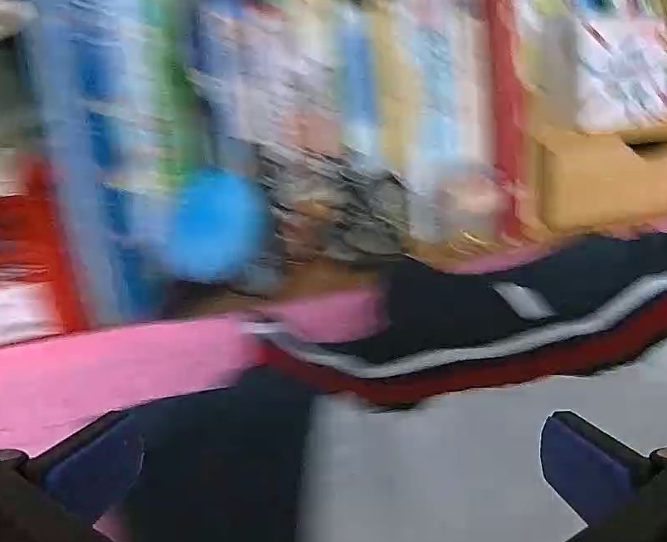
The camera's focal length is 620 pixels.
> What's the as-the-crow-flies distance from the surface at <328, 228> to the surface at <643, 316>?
25.4 cm.
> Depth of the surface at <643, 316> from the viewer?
30.9 cm.
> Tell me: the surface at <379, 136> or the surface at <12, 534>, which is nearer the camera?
The surface at <12, 534>.
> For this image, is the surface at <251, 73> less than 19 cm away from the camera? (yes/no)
No.
